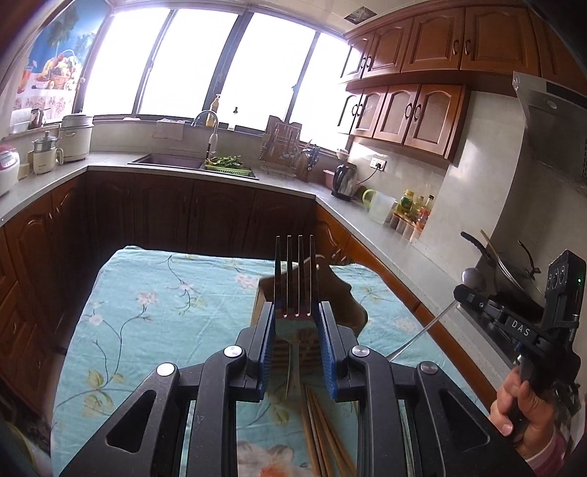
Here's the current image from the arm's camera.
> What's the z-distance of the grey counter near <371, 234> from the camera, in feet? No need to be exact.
about 4 ft
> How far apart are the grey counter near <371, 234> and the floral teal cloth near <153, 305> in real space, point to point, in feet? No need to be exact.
about 3 ft
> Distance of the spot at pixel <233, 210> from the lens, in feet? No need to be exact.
about 4 ft
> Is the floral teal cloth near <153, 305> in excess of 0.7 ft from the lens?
yes
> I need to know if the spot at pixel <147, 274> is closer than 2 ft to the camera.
yes
